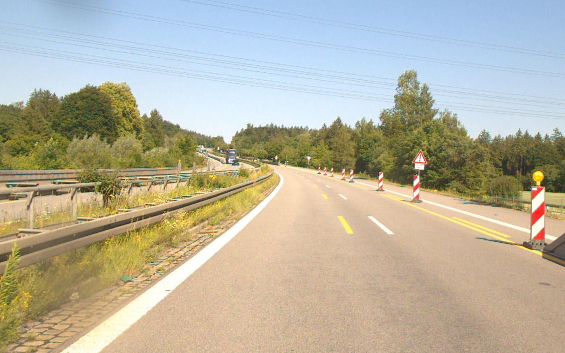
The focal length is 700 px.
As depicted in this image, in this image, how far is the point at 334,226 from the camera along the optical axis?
17.8 metres

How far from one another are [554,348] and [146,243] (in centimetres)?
703

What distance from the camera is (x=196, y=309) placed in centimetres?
748

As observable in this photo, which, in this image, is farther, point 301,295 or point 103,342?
point 301,295

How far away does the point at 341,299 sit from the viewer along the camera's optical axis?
806 cm

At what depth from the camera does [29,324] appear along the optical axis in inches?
267

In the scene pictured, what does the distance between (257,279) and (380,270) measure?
1.94 meters

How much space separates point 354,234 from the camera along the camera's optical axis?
1578 cm

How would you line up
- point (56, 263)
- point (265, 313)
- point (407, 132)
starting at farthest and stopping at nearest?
point (407, 132)
point (56, 263)
point (265, 313)

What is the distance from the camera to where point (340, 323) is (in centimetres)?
688

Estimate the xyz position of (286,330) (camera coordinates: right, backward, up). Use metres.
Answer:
(0.04, -6.45, -1.34)

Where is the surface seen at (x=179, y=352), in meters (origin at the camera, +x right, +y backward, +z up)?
(-0.84, -5.83, -1.37)

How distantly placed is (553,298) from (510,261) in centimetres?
316

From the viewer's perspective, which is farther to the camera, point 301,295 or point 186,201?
point 186,201

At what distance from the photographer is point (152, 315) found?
23.4 ft

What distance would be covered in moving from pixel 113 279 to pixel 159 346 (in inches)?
136

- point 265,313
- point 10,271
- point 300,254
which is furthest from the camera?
point 300,254

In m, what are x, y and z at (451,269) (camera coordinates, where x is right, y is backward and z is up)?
(2.51, -10.36, -1.32)

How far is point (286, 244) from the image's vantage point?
44.9 ft

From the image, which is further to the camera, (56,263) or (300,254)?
(300,254)

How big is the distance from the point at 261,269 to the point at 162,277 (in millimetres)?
1449

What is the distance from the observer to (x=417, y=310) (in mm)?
7327

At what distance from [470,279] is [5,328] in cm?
591
